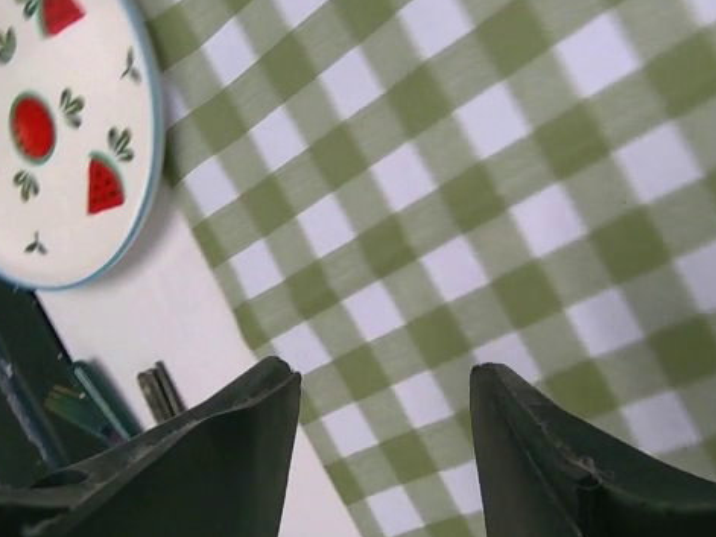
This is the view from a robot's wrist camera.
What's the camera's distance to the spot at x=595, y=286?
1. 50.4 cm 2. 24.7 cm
2. 24.7 cm
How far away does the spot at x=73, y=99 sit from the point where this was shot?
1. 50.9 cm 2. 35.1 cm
2. 35.1 cm
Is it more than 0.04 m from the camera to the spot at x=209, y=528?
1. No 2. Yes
2. Yes
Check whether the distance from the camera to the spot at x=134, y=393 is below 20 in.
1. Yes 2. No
1. Yes
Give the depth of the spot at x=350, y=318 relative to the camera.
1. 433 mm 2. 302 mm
2. 302 mm
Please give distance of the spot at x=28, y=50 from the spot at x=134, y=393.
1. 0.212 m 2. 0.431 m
1. 0.212 m
